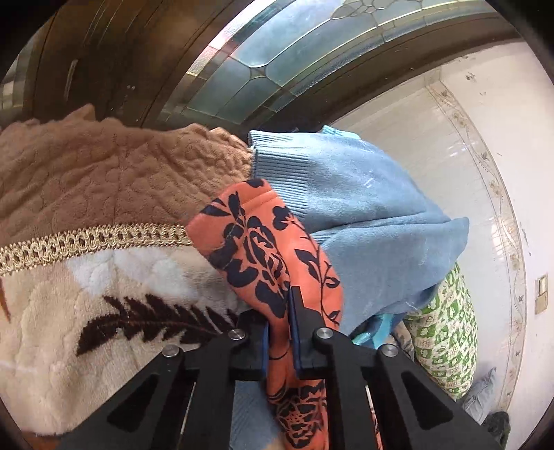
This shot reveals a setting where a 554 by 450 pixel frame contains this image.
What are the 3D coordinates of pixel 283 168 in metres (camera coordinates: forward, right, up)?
(0.224, 0.008, 0.077)

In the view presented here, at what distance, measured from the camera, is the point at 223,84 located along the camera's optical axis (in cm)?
45.4

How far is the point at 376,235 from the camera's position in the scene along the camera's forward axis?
0.742ft

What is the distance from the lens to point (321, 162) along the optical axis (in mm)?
239

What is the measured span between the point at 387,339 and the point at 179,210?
1.377 ft

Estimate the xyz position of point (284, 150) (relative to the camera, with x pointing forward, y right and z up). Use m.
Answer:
(0.236, 0.010, 0.104)

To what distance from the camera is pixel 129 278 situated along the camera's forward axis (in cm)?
9.7

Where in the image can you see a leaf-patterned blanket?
(86,294)

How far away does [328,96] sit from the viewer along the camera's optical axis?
61.5 centimetres

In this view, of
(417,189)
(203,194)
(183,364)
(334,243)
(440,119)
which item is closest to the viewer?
(183,364)

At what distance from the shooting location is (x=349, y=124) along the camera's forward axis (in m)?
0.80

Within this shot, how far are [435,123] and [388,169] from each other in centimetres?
61.4

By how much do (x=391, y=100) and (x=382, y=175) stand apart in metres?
0.67

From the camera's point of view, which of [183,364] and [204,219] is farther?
[204,219]

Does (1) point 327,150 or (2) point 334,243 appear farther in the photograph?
(1) point 327,150

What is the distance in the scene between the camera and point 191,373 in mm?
62

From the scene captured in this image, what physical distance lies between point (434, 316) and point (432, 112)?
2.559 feet

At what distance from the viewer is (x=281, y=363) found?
10.5 cm
